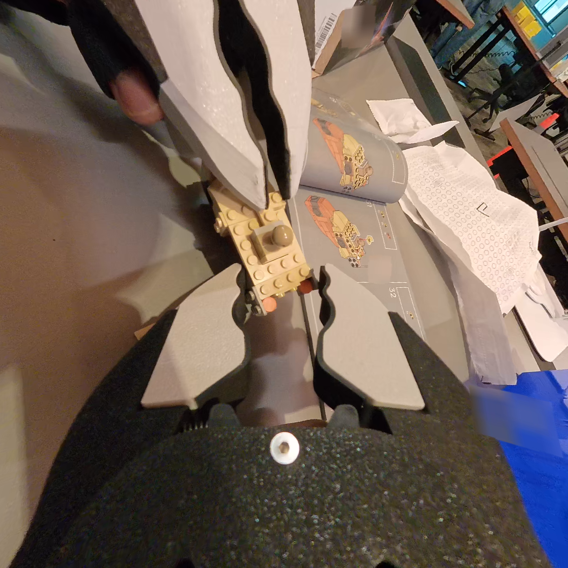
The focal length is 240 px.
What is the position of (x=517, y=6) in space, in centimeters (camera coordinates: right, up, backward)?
(277.2, 329.9, -283.2)

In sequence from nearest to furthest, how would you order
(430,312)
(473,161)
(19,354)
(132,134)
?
(19,354)
(132,134)
(430,312)
(473,161)

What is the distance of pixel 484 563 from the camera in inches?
1.46

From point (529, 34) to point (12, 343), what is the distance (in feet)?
16.795

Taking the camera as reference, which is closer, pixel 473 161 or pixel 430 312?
pixel 430 312

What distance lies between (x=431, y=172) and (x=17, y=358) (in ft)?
1.282

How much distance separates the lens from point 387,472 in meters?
0.047

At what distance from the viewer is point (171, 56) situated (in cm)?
7.8

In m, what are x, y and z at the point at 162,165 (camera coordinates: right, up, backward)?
(-0.083, 0.081, -0.163)

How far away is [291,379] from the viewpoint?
15.6 cm

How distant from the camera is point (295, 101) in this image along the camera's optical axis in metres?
0.104

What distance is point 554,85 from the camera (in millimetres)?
2729

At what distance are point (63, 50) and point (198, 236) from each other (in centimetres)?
15.2

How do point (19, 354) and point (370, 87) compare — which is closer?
point (19, 354)

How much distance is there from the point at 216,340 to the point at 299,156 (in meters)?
0.089

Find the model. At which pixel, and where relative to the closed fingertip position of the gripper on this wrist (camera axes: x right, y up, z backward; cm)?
[267,245], offset (-0.8, 0.9, 3.0)

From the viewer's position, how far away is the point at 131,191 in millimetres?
148

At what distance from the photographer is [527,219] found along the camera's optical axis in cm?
30.2
